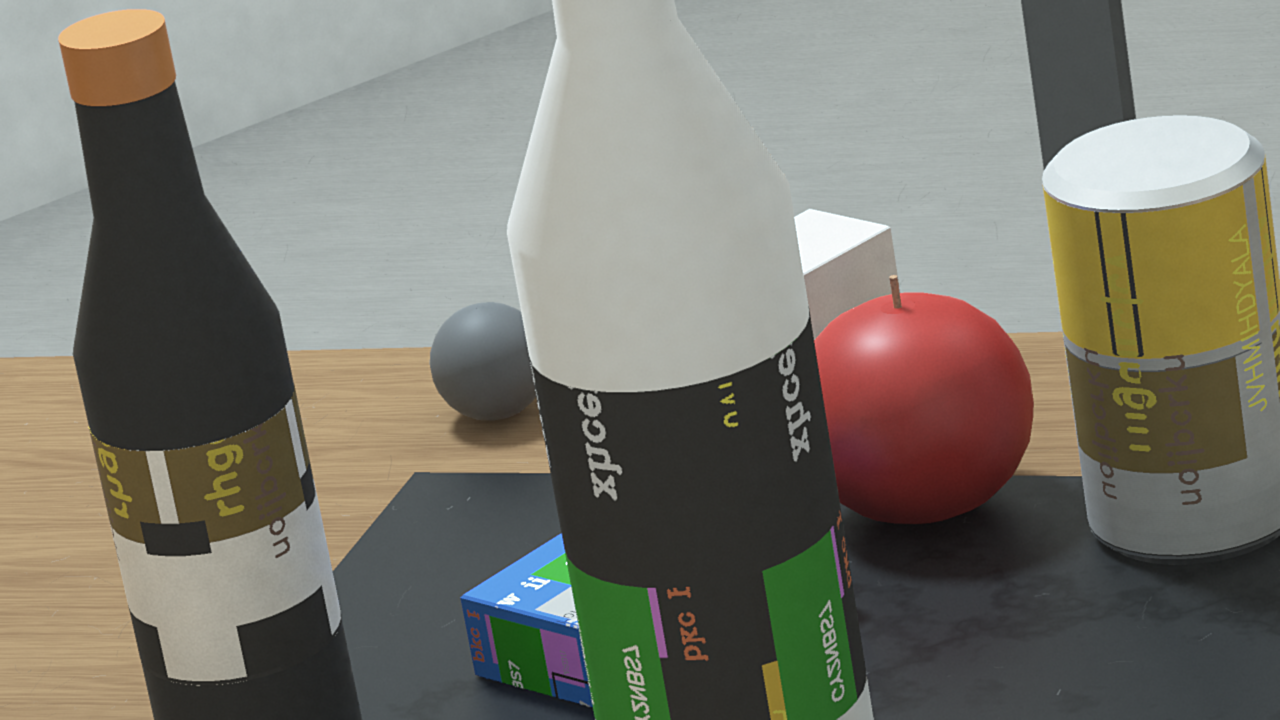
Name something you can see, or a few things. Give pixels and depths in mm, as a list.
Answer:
- bottle (194, 412): 1391 mm

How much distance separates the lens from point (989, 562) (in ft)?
4.951

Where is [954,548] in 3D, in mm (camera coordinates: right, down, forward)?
(97, 58, 1522)

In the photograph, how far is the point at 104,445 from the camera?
140.7 cm

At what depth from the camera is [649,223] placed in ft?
4.192

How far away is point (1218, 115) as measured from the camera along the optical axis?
4.162 meters

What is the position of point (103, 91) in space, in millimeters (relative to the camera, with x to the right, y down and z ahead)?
(-148, -74, 1368)

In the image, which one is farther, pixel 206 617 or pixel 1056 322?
pixel 1056 322

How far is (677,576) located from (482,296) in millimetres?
2745

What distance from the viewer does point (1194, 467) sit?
1469 millimetres

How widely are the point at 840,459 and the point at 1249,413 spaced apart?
129mm

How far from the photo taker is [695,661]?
4.344 feet

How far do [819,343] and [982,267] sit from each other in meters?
2.426

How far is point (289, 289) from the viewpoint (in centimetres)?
413.4

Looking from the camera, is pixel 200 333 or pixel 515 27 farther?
pixel 515 27

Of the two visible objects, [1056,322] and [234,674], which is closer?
[234,674]

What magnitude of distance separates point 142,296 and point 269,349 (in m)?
0.041

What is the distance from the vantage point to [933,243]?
13.138 ft
